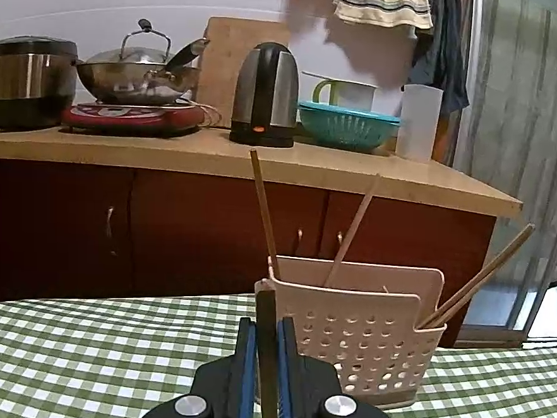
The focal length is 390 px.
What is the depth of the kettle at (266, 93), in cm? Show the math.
True span ≈ 13.7 cm
Endpoints: (235, 90), (297, 97)
Span in the image = √((297 - 235)² + (97 - 90)²) = 62 px
Distance from the camera = focal length · true span / span in the image = 390 · 13.7 / 62 = 86.2 cm
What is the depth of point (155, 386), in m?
0.378
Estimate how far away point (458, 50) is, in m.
1.010
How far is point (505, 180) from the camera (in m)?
1.507
